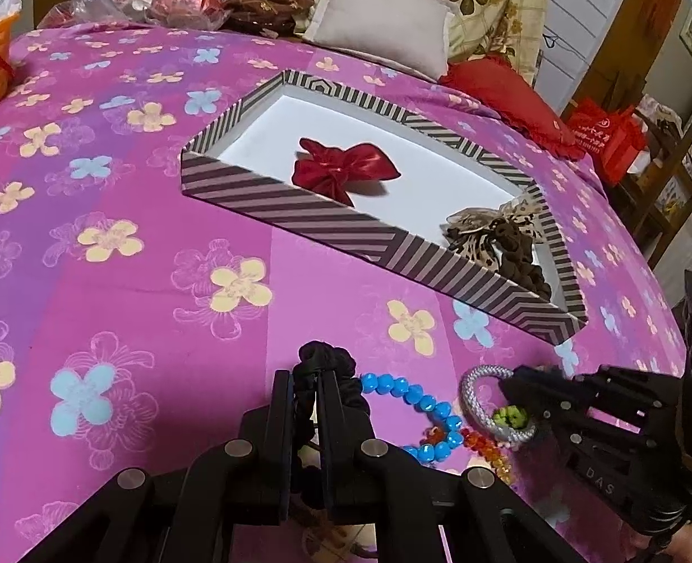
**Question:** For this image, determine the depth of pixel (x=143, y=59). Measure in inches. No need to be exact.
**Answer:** Roughly 14 in from the viewpoint.

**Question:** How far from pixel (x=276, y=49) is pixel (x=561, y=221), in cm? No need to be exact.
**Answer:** Looks like 53 cm.

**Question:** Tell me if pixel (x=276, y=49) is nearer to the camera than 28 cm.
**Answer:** nope

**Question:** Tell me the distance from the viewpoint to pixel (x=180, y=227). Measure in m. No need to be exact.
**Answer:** Close to 0.20 m.

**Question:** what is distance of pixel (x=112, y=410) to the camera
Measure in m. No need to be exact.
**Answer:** Somewhere near 0.12 m.

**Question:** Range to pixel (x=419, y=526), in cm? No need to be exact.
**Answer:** Looks like 5 cm.

